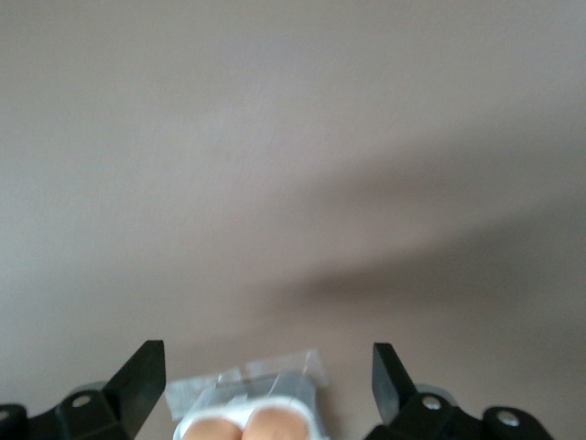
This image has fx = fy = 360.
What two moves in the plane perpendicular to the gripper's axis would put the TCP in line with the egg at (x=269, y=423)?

Left 0.5 centimetres; down 8.0 centimetres

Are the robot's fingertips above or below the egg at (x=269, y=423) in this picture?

Above

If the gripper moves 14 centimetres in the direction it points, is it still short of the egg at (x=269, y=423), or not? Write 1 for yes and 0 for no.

0

